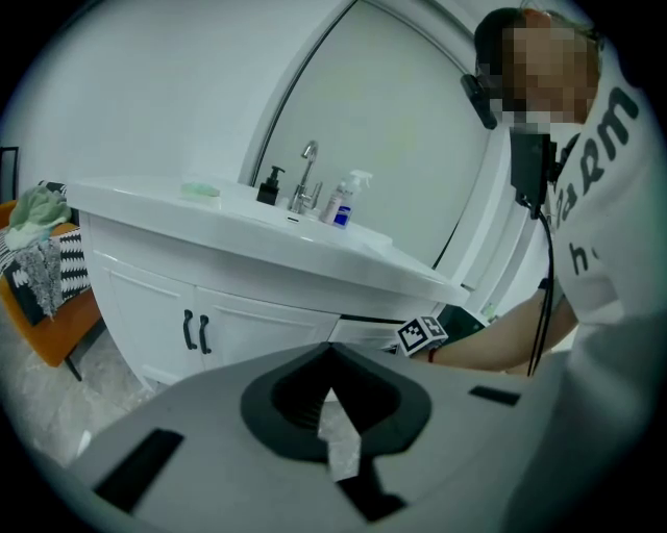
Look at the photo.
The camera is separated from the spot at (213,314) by 0.258 m.
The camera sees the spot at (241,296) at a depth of 0.257 m.
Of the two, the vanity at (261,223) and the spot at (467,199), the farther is the spot at (467,199).
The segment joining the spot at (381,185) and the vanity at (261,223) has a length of 0.919 m.
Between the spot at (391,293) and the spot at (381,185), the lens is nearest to the spot at (391,293).
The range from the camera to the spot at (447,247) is 1.222 m.
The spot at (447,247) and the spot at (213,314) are 1.629 m apart.
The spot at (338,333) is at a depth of 0.348 m.
